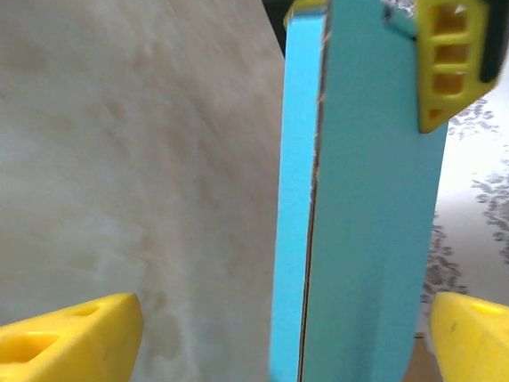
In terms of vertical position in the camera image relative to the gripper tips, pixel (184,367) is further down.
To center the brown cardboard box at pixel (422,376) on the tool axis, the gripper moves 5.9 inches to the right and 11.2 inches down.
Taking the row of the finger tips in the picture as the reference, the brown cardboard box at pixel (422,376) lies below it.
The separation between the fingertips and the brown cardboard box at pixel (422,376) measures 14.4 inches.
